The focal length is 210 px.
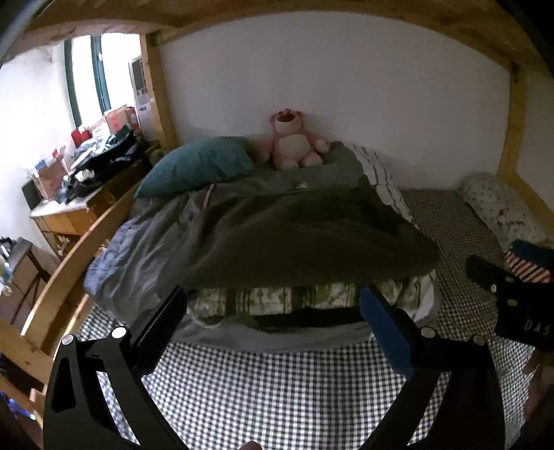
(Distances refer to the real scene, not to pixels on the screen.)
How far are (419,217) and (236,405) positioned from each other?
924 millimetres

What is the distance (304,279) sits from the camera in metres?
0.333

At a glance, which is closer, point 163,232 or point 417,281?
point 417,281

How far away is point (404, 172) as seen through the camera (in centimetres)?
92.5

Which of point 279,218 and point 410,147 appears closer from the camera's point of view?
point 279,218

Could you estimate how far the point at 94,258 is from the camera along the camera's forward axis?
538mm

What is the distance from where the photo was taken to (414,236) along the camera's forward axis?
1.275ft

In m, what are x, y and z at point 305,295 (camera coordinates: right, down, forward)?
(0.052, 0.108, 0.341)

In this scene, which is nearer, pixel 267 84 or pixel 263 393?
pixel 263 393

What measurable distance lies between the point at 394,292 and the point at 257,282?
249mm

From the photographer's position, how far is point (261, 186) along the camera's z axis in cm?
70.2

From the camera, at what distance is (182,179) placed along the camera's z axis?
632mm

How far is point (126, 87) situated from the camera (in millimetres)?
847

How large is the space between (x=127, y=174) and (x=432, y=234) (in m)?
1.282

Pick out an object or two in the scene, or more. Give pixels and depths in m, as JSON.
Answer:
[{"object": "dark green garment", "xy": [305, 239], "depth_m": 0.353}]

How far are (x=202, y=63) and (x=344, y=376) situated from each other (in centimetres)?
122.3

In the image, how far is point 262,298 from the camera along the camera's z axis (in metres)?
0.346

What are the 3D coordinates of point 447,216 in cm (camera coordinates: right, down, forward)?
(79.3, -6.5, 73.8)
